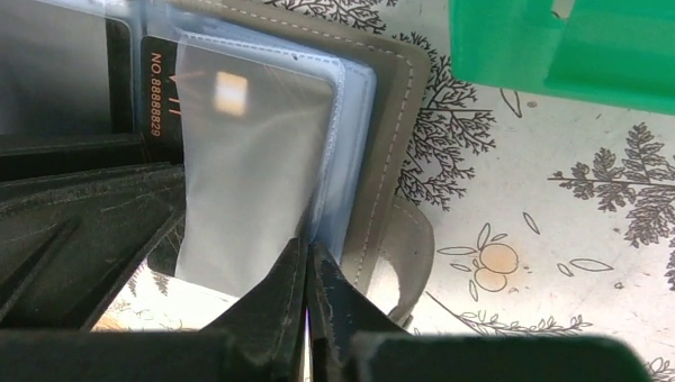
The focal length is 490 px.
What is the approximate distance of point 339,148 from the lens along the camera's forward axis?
0.131 meters

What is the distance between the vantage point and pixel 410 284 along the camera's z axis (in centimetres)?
14.8

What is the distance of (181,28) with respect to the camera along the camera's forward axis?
0.430 feet

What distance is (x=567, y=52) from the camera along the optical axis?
7.2cm

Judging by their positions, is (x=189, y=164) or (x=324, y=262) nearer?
(x=324, y=262)

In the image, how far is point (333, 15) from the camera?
12.2 centimetres

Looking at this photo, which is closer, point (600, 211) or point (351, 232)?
point (600, 211)

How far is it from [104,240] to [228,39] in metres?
0.069

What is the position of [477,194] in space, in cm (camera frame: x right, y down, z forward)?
(3.6, 0.1, 13.0)

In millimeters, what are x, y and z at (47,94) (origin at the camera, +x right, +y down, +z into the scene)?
(-93, -31, 149)

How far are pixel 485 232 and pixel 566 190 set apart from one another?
23 mm

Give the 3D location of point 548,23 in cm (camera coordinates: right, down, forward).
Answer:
(2.8, -2.3, 6.6)

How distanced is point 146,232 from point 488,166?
0.101 m

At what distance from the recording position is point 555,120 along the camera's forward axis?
0.115 metres

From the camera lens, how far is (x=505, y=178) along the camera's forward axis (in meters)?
0.125

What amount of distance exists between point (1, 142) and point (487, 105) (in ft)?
0.436

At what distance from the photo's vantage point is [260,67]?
126mm

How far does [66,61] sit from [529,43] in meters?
0.132

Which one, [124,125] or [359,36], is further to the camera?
[124,125]

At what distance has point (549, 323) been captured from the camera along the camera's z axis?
138 millimetres

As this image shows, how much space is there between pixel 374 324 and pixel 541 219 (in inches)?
2.50
